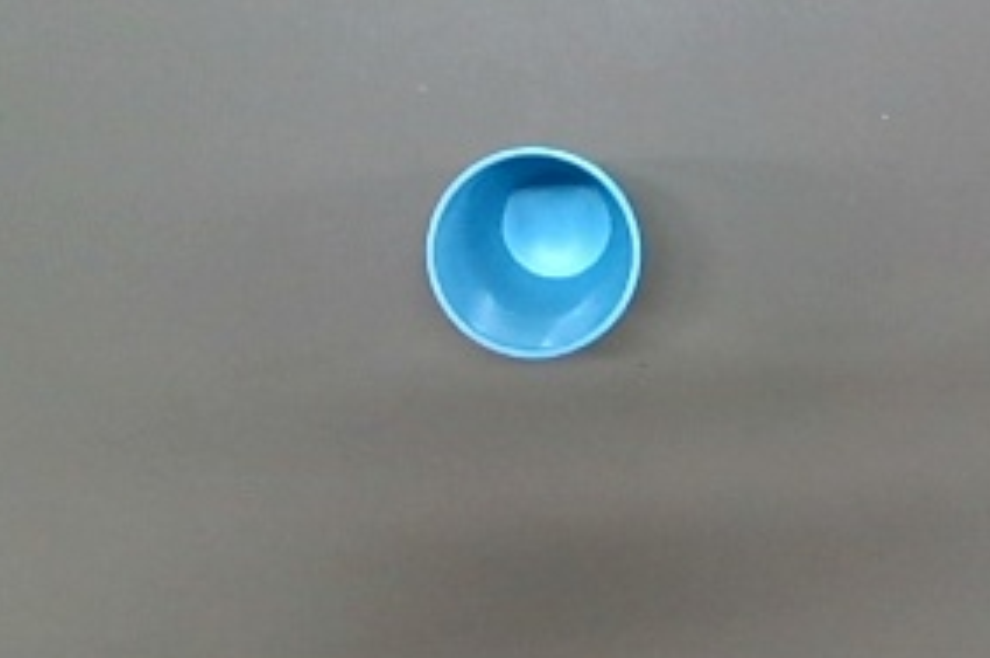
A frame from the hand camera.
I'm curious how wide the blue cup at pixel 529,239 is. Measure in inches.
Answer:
3.4
